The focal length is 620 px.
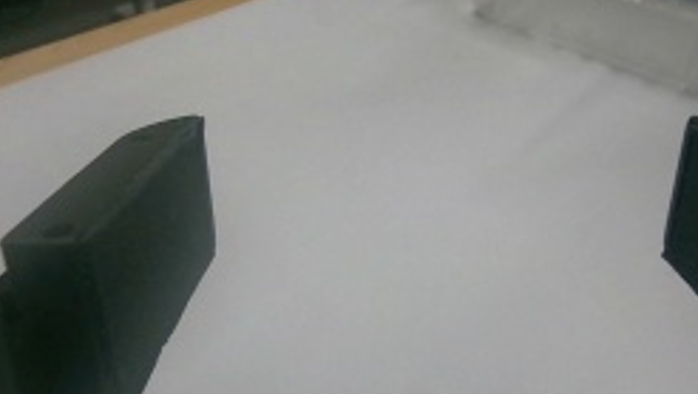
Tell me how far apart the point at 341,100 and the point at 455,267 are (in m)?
0.157

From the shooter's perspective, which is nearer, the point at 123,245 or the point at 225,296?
the point at 123,245

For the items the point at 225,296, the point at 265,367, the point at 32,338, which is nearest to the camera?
the point at 32,338

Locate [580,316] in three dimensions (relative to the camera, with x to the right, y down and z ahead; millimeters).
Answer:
(100, 51, 260)

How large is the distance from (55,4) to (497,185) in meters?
2.081

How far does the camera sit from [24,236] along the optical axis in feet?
0.236

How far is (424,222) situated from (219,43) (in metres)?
0.230

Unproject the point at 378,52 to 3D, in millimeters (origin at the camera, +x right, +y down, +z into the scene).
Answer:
(23, -106, 448)

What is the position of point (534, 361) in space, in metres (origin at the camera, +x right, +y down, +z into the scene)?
(0.074, 0.065, 0.242)

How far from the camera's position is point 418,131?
14.56 inches

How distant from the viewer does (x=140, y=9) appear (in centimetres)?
187.8

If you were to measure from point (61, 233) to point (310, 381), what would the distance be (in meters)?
0.176

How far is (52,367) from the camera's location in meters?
0.076

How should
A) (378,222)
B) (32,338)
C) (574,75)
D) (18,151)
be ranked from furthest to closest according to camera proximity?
(574,75), (18,151), (378,222), (32,338)

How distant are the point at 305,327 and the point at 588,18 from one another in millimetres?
320

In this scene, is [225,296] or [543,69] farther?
[543,69]

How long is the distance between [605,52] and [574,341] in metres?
0.271

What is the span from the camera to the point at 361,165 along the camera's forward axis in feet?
1.121

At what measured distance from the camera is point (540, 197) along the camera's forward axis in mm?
322

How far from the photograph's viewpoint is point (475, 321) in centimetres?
25.8

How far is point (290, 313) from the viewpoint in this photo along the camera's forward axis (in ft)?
0.855

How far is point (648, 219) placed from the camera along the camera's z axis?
30.9cm

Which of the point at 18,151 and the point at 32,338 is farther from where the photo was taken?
the point at 18,151
